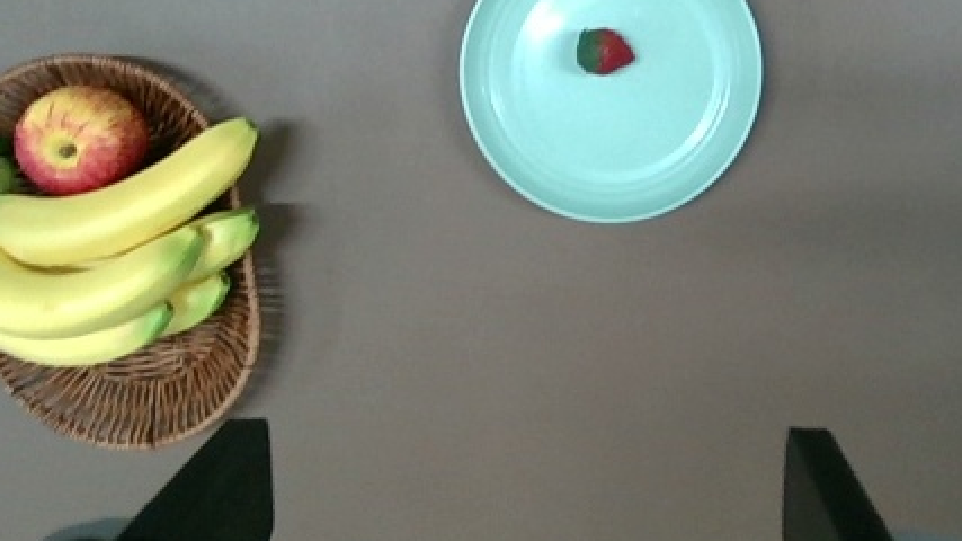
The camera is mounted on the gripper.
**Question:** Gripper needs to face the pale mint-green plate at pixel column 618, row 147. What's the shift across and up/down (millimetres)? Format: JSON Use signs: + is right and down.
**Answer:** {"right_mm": 33, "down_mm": -24}

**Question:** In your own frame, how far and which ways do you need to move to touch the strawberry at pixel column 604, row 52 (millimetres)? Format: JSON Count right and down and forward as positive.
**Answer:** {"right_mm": 23, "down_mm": -87, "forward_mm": 410}

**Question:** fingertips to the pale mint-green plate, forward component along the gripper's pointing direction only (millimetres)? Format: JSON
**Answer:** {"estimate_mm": 437}

